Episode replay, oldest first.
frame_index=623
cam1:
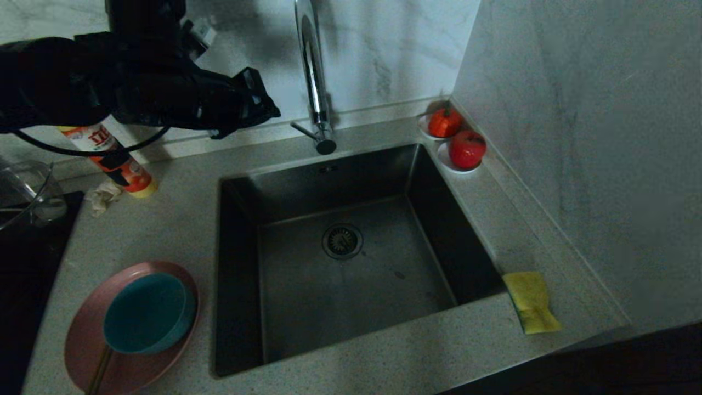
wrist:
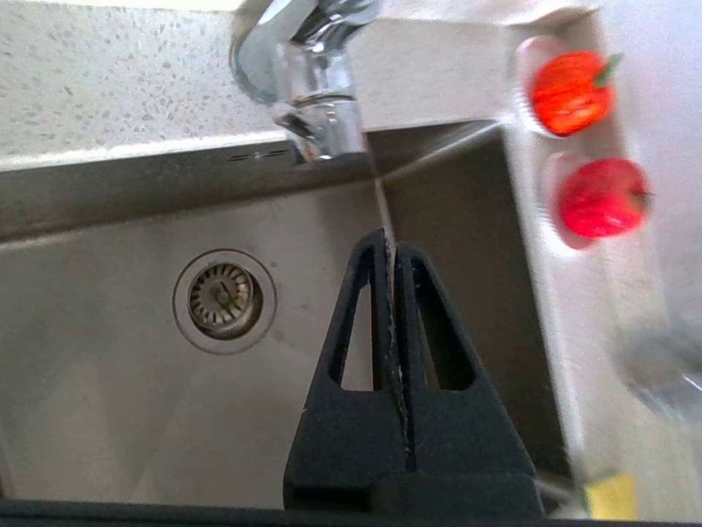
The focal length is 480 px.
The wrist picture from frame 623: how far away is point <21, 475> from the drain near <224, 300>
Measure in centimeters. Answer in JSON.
{"estimate_cm": 24.5}
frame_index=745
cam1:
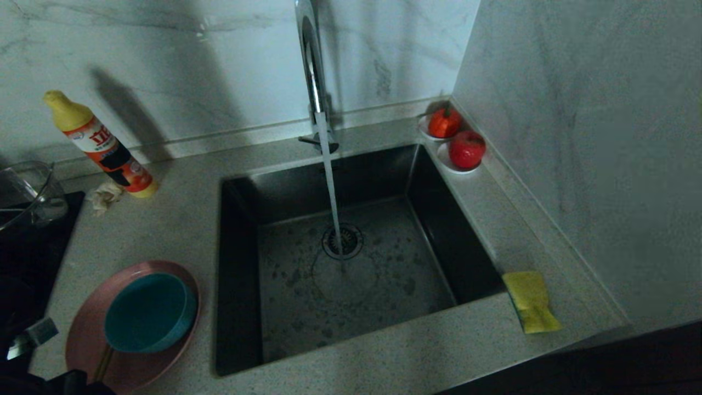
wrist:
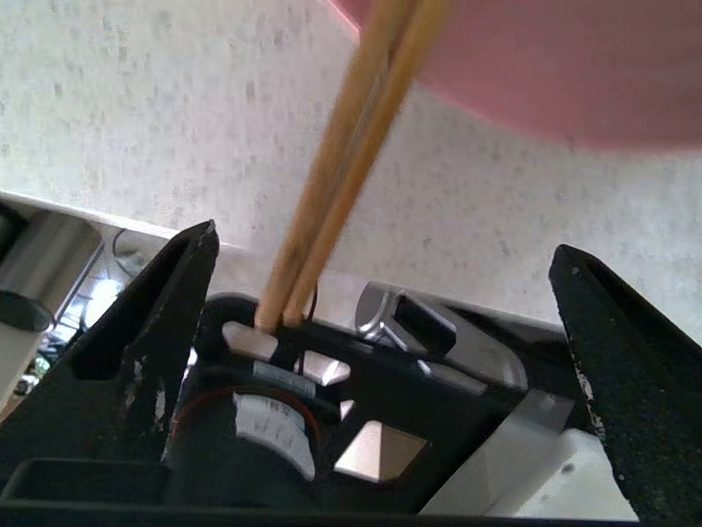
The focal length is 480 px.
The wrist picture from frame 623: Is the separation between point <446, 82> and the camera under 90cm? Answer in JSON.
{"estimate": true}
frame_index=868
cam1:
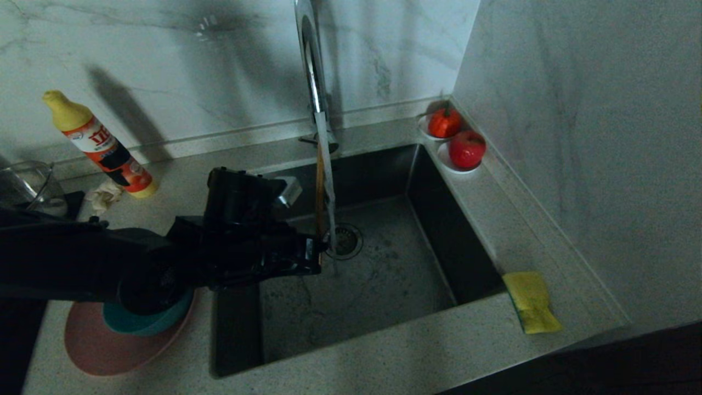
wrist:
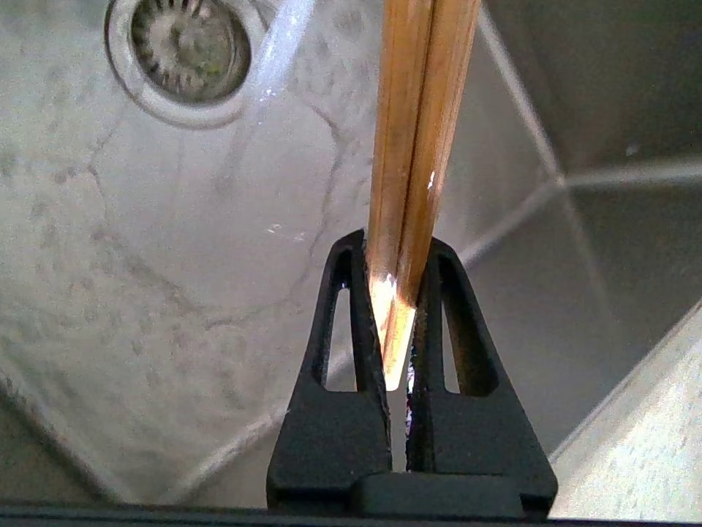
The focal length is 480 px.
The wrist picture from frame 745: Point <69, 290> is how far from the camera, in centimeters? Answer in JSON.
{"estimate_cm": 85.4}
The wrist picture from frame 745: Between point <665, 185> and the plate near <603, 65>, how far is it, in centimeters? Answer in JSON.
{"estimate_cm": 6.3}
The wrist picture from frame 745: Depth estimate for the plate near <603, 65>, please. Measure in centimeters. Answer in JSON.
{"estimate_cm": 14.3}
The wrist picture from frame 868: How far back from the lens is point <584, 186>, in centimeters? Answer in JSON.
{"estimate_cm": 43.7}
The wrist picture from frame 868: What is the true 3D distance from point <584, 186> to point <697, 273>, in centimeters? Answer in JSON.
{"estimate_cm": 17.6}
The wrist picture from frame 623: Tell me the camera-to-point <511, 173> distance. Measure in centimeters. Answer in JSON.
{"estimate_cm": 47.1}
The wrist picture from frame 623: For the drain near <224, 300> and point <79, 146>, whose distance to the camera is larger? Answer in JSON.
{"estimate": "drain near <224, 300>"}
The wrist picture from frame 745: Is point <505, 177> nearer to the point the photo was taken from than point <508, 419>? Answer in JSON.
{"estimate": true}
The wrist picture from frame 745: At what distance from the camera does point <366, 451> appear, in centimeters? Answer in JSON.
{"estimate_cm": 34.1}
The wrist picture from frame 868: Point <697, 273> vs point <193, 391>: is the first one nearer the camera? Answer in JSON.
{"estimate": true}
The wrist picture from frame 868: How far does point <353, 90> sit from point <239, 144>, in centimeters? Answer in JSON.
{"estimate_cm": 11.1}
